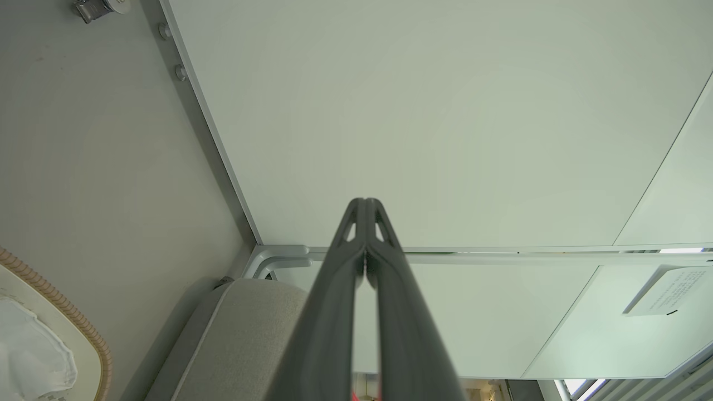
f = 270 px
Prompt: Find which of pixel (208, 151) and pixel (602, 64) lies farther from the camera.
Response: Pixel (208, 151).

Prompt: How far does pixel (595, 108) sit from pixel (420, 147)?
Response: 372 millimeters.

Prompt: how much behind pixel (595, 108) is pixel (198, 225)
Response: 164 millimeters.

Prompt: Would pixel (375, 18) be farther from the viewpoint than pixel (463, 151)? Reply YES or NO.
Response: NO.

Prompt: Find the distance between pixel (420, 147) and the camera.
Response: 663 millimeters.

